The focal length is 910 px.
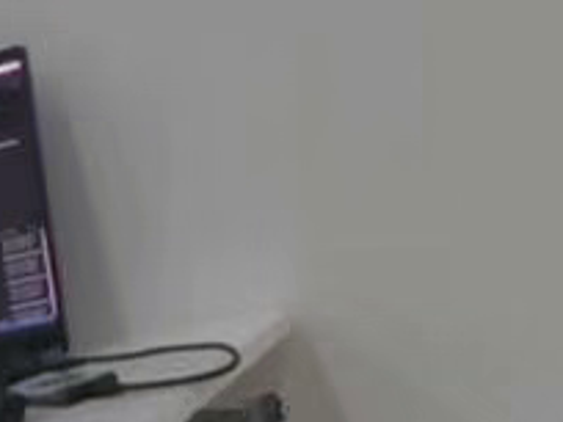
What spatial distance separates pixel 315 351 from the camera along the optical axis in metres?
0.75

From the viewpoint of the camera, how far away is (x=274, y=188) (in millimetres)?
752

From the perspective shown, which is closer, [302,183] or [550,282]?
[550,282]

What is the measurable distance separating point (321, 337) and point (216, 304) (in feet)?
0.31

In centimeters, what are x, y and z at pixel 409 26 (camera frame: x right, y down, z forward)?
(10.1, -14.4, 69.9)

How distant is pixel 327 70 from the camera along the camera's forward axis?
72.6 centimetres

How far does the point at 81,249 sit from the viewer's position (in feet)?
2.69

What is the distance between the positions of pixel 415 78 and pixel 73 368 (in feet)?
1.09

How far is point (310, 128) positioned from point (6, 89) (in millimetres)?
261

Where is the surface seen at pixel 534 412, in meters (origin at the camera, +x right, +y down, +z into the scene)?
(0.199, 0.158, 0.695)

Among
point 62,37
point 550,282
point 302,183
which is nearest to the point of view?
point 550,282

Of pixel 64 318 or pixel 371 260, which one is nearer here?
pixel 371 260

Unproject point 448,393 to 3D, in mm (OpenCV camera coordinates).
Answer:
(135, 145, 718)

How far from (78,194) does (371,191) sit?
260mm

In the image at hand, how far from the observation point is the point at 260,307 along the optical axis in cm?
76.7

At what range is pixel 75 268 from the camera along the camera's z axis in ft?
2.71

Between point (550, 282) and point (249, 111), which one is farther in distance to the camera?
point (249, 111)

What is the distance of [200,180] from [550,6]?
0.32 meters

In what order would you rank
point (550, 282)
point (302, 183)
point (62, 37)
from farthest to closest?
point (62, 37) > point (302, 183) > point (550, 282)

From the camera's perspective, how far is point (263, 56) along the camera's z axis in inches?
29.30

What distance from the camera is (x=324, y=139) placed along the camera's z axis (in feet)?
2.40

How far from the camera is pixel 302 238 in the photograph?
748 mm

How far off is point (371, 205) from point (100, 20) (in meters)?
0.28
